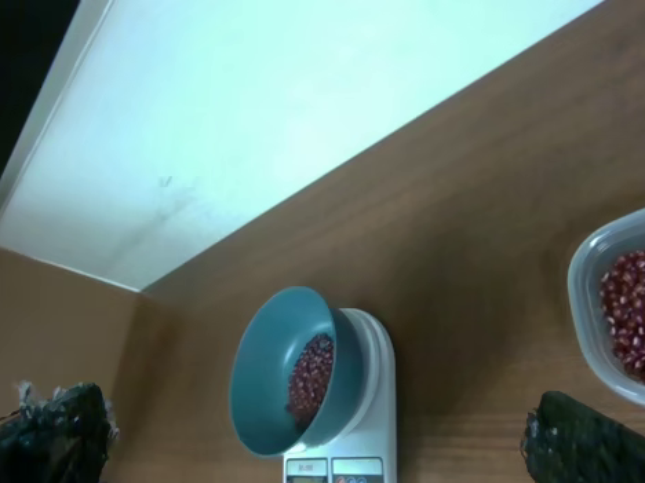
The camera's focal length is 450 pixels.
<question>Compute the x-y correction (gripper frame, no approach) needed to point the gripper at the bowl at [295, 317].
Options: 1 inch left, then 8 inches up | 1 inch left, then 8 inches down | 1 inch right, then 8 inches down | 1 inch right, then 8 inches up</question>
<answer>1 inch left, then 8 inches down</answer>
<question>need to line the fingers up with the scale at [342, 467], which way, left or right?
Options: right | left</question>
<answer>right</answer>
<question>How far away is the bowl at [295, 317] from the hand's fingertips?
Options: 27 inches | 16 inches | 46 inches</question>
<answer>16 inches</answer>
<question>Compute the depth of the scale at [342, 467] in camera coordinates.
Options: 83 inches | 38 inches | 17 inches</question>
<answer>17 inches</answer>
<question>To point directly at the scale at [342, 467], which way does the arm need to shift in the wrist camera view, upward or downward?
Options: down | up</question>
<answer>down</answer>
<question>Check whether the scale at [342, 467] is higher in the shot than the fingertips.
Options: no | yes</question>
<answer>no</answer>
